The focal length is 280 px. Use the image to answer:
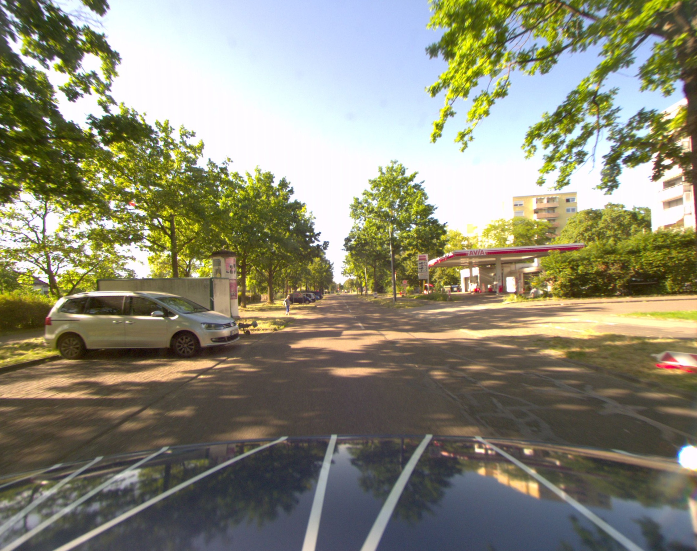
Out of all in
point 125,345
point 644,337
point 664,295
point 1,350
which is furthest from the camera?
point 664,295

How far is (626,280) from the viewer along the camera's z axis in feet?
65.0

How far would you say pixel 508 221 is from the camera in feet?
235

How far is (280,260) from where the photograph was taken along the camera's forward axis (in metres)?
37.9

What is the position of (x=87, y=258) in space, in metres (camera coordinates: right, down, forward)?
(-15.70, -1.00, 16.06)

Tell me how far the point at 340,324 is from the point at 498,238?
62.7m

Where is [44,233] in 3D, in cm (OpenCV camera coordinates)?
(-1796, -248, 1578)

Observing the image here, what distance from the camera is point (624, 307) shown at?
1632 cm

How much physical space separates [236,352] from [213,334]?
121 cm

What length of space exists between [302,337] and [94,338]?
606 centimetres

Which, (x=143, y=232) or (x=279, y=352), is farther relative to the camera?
(x=143, y=232)

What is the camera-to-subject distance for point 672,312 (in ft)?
44.4

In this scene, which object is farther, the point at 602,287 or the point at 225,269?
the point at 602,287

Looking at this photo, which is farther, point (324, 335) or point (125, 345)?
point (324, 335)

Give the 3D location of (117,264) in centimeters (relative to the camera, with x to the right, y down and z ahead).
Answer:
(-1555, -74, 1809)

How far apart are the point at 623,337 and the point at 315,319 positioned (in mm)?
13437

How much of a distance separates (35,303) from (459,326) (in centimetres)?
2238

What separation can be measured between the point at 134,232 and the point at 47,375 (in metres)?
11.4

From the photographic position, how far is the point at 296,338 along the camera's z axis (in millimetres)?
10380

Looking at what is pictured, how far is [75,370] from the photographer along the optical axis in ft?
20.2

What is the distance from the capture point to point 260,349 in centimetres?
845

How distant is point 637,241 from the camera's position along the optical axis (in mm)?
21023

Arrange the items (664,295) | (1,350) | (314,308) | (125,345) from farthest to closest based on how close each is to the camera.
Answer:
(314,308) > (664,295) > (1,350) > (125,345)
